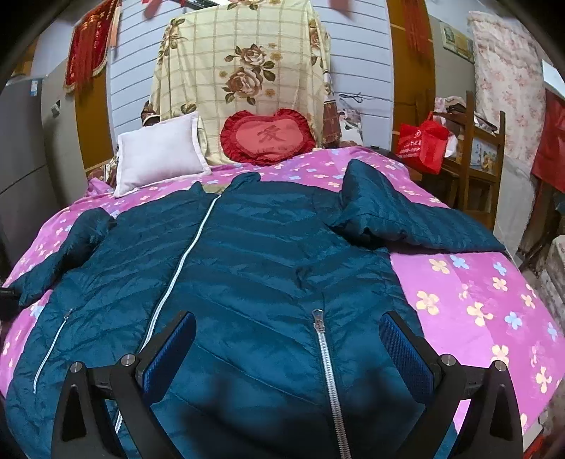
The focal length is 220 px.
Q: In this image, which is closer: the floral-covered headboard seen at (244, 71) or the silver zipper seen at (327, 367)?
[a] the floral-covered headboard
[b] the silver zipper
A: [b]
Q: Is the camera more than 70 cm away from the red heart cushion seen at (268, 138)?
[a] No
[b] Yes
A: [b]
Q: I need to know if the red bag seen at (422, 143) is closer than 180 cm to the camera.
[a] Yes
[b] No
A: [a]
Q: which of the dark teal quilted jacket seen at (254, 254) and the white pillow seen at (159, 152) does the camera see from farther away
[a] the white pillow
[b] the dark teal quilted jacket
A: [a]
Q: In three-dimensional space, how far apart are the floral-covered headboard seen at (244, 71) and the silver zipper seen at (327, 367)?
[a] 117.1 cm
[b] 241.0 cm
[c] 1020.9 cm
[d] 496.0 cm
A: [a]
Q: Using depth, how far is the dark teal quilted jacket seen at (254, 254) from the white pillow seen at (159, 152)?
[a] 109.6 cm
[b] 75.6 cm
A: [b]
